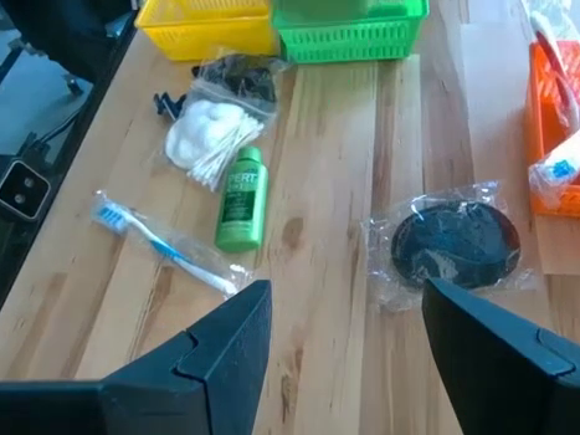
With left and right reversed by mistake, which of the wrapped toothbrush at pixel column 165, row 244 or the bagged black disc at pixel column 453, row 244 would be picked as 'the one on the left'?
the bagged black disc
Working leftmost-first in the camera view, which should be grasped before the other, the bagged black disc at pixel column 453, row 244 or the wrapped toothbrush at pixel column 165, row 244?
the wrapped toothbrush
